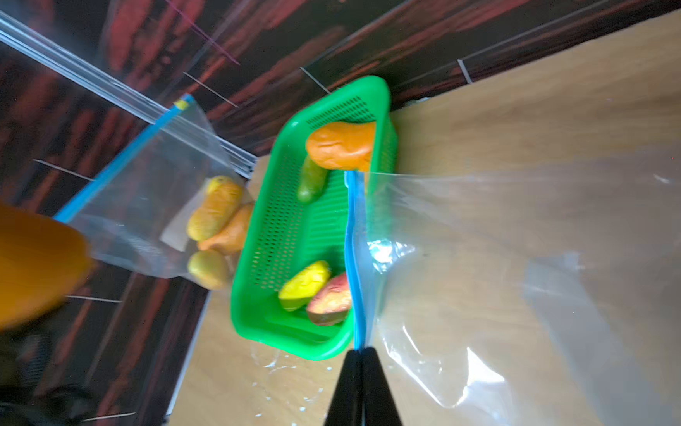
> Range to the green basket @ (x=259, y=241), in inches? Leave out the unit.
18.4
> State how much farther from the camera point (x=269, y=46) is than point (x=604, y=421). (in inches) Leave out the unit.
9.0
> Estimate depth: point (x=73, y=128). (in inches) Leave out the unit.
23.7
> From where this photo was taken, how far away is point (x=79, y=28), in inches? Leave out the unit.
19.4
